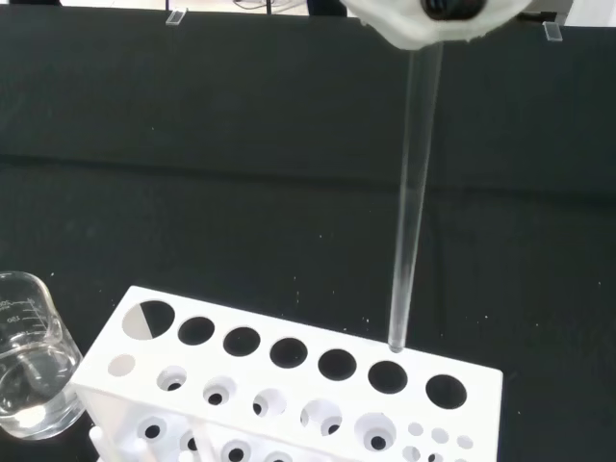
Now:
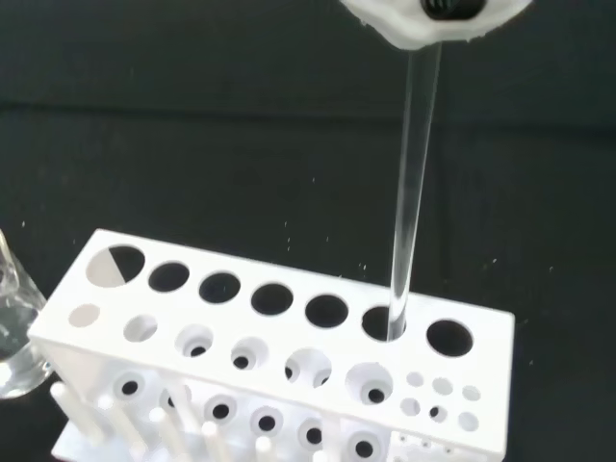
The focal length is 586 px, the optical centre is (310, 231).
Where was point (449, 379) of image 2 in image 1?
[446, 429]
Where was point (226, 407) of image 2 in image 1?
[241, 451]
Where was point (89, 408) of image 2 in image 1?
[116, 450]
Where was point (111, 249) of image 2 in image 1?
[142, 304]
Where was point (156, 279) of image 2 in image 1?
[184, 333]
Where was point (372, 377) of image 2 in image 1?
[375, 426]
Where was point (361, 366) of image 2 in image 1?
[368, 416]
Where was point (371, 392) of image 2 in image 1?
[373, 439]
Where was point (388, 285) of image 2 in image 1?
[389, 339]
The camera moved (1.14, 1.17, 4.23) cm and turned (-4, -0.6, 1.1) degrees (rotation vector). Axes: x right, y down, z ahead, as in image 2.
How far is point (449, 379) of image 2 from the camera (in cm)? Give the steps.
In image 1: (446, 429)
Lens distortion: small
With the camera's turn undone = (446, 429) rotated by (4, 0.6, -1.1) degrees = (453, 382)
Shift in x = 453 − 449 = 4 px, too small to triangulate
Depth ≈ 26.8 cm
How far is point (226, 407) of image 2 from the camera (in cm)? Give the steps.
In image 1: (241, 451)
Lens distortion: small
With the camera's turn undone = (241, 451) rotated by (4, 0.6, -1.1) degrees = (252, 406)
Shift in x = 252 − 226 = 26 px
Pixels from centre = 252 − 310 = -58 px
Depth = (focal length × move right − pixels from centre × move ahead) ÷ shift = (586 × 1.14 − (-58) × 4.23) ÷ 26 = (668.04 − (-245.34)) ÷ 26 = 913.38 ÷ 26 = 35.1 cm
